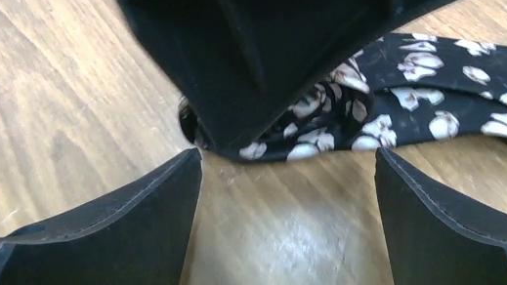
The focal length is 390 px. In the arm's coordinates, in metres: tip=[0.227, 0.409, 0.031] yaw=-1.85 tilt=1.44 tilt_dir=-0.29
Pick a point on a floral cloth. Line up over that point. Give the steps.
Floral cloth: pixel (414, 88)
Going straight down, the gripper lands at: (285, 158)
Offset right in the picture ≈ 0.058 m
Offset up in the picture ≈ 0.035 m
Picture right, in the arm's axes = (cos(yaw), sin(yaw)) = (cos(-1.85), sin(-1.85)) = (-0.276, -0.961)
Picture up, in the arm's axes = (-sin(yaw), cos(yaw)) = (0.961, -0.276)
Move = offset right × picture right + offset up × picture up = 0.058 × (-0.276, -0.961) + 0.035 × (0.961, -0.276) = (0.018, -0.065) m
Target = tip + move = (0.227, 0.409) + (0.018, -0.065) = (0.245, 0.344) m
Distance to move = √(0.018² + (-0.065)²) = 0.067 m
Already lined up (within 0.02 m)? 0.067 ≥ 0.02, so no
